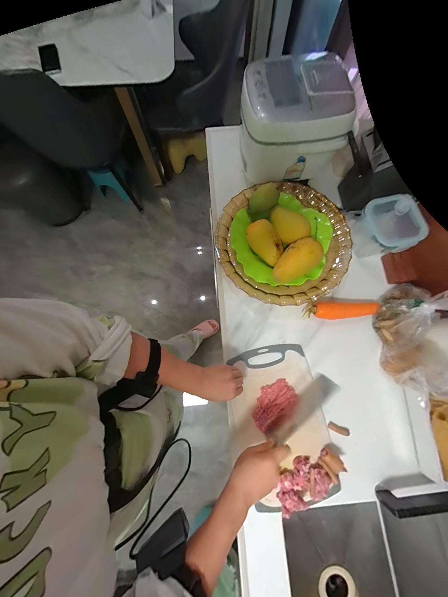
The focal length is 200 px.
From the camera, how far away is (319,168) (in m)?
0.592

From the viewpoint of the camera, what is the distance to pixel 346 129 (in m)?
0.469

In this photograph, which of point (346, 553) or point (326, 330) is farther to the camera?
point (346, 553)

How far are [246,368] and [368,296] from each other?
39.7cm

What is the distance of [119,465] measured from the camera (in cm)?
31.5

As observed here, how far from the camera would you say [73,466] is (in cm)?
22.1

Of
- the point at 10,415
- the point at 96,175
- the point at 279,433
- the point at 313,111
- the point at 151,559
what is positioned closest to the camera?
the point at 10,415

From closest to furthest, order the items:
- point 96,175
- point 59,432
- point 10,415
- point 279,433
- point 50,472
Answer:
point 10,415 → point 50,472 → point 59,432 → point 279,433 → point 96,175

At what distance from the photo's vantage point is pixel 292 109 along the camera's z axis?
43.2 centimetres

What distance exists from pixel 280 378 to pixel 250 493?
23.4 centimetres

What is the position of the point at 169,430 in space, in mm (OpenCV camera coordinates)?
(-156, 378, 573)

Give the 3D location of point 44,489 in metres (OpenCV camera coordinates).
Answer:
(-0.164, 0.175, 0.182)

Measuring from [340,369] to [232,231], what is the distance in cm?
45.2

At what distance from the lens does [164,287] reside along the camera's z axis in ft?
5.070

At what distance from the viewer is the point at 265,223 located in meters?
0.484

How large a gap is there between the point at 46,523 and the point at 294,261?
0.501m

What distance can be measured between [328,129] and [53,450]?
739 mm

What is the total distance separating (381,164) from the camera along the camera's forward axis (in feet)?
1.473

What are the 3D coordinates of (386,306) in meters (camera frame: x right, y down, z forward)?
(0.406, 0.020, 0.498)

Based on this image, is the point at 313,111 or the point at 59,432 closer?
the point at 59,432

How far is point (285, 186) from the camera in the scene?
23.16 inches

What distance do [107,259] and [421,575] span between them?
212.0 cm

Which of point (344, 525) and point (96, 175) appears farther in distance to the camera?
point (96, 175)
